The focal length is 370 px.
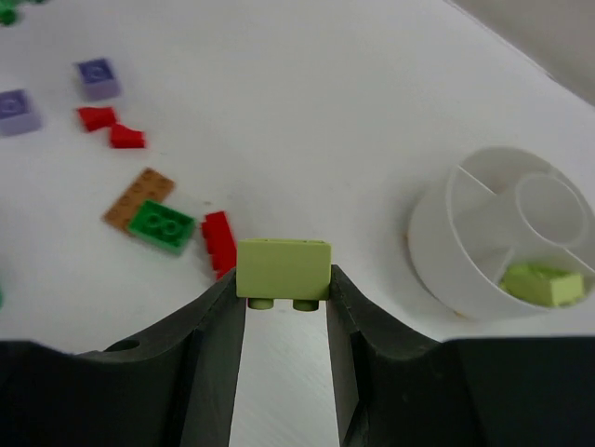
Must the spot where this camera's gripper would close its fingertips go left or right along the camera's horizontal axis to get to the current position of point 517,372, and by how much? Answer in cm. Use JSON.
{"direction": "right", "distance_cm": 2.4}

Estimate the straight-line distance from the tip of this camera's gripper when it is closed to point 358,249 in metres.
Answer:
0.23

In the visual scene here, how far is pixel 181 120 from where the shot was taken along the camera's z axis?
38.4cm

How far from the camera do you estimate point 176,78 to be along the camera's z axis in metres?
0.40

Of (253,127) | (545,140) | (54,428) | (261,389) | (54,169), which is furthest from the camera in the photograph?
(545,140)

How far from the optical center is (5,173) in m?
0.33

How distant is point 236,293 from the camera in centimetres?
12.3

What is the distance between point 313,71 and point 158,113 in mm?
191

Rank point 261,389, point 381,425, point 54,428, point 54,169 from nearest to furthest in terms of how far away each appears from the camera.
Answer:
1. point 54,428
2. point 381,425
3. point 261,389
4. point 54,169

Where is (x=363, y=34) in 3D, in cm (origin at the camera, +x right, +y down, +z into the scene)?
(8.7, -25.7, 49.1)

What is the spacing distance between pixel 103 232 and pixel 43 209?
56 mm

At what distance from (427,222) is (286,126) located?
0.19 meters

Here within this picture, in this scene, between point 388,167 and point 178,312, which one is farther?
point 388,167

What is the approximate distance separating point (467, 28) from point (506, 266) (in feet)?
1.39

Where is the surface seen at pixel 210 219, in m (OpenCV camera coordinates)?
(-0.076, -0.006, 0.316)

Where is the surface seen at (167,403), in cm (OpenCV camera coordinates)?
(-2.2, 2.9, 6.0)

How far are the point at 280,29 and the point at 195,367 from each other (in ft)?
1.57

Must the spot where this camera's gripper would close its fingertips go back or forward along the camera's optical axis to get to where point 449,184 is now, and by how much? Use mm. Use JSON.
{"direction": "forward", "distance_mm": 153}

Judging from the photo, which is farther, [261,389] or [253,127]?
[253,127]

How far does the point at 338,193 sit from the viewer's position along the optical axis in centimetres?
38.9

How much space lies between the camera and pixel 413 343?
0.07 metres

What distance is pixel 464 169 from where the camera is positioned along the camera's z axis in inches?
13.23

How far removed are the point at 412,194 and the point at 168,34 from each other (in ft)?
1.10

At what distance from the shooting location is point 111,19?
41.6 cm

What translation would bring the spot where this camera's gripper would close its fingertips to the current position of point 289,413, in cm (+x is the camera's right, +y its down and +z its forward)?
(-0.3, 13.4, 15.2)

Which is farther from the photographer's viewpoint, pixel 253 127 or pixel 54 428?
pixel 253 127

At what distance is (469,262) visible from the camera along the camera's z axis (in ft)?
0.91
